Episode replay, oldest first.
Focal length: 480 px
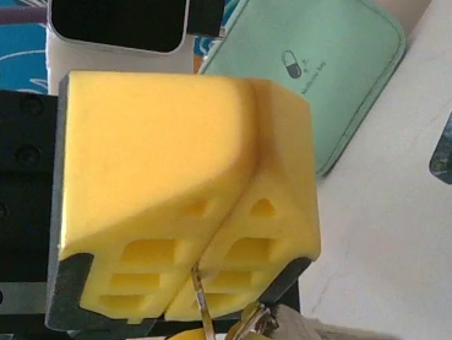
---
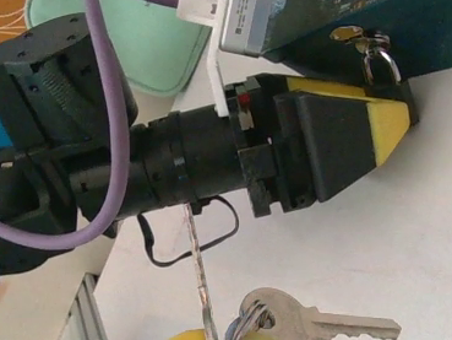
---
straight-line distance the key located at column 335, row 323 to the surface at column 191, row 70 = 59 cm
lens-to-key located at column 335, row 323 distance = 11 cm
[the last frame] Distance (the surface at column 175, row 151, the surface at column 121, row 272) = 41 cm
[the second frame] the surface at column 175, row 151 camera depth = 27 cm
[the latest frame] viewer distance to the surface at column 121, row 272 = 64 cm
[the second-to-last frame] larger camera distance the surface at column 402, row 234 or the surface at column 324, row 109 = the surface at column 324, row 109
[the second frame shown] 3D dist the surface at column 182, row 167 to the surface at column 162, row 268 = 29 cm
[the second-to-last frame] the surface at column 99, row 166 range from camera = 8 cm
